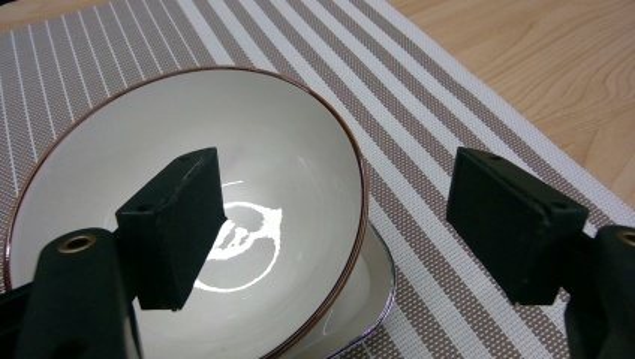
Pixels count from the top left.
<question>Need depth of the striped woven placemat @ (465,112) from the camera.</question>
<answer>approximately 21.2 cm</answer>
<question>Say the depth of the surface at (141,278).</question>
<answer>approximately 7.5 cm</answer>
<question>Please tell me the depth of the white brown-edged ceramic bowl @ (268,148) as seen from the camera.</question>
<answer>approximately 15.6 cm</answer>
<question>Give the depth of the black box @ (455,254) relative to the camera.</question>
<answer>I'd need a view that shows the black box, and this one doesn't.</answer>
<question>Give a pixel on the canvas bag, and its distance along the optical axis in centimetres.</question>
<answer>I don't see any canvas bag in this image.</answer>
